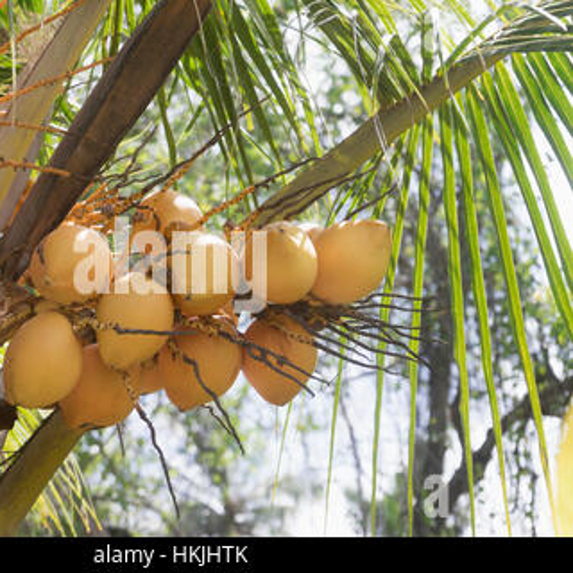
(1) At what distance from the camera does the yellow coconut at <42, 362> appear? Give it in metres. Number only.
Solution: 3.18
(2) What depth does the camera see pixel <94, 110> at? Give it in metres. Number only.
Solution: 3.28
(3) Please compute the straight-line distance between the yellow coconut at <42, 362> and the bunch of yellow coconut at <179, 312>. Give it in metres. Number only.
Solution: 0.31
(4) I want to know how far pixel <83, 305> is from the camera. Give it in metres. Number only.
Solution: 3.26
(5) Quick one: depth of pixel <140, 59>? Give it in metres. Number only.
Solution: 3.24
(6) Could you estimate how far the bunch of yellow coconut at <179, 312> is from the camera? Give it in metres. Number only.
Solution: 3.27
